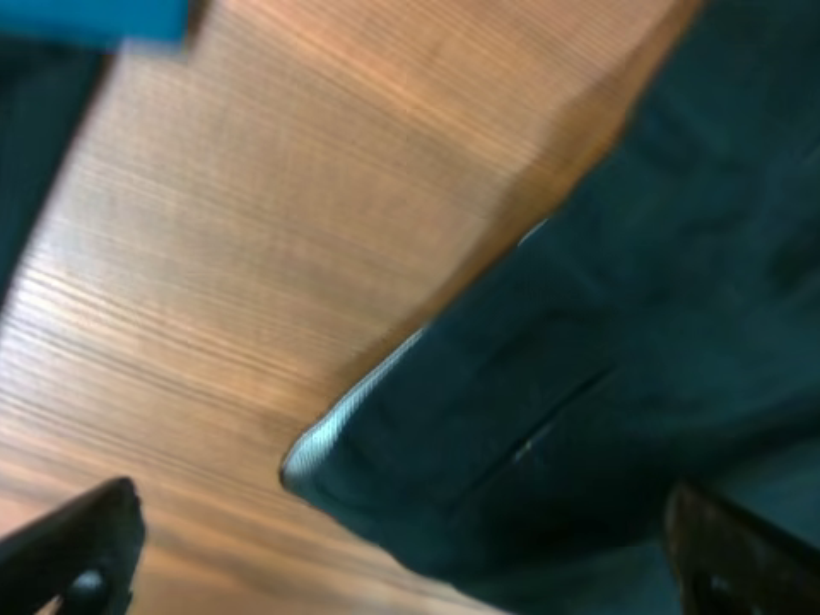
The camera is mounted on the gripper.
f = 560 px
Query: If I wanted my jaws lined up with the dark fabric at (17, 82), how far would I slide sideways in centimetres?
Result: left: 12.9
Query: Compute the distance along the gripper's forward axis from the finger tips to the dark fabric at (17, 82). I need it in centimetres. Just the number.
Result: 12.6
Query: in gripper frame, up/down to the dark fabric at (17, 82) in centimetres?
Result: up: 6.0
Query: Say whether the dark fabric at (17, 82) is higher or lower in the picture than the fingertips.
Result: higher
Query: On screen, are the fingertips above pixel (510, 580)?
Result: yes
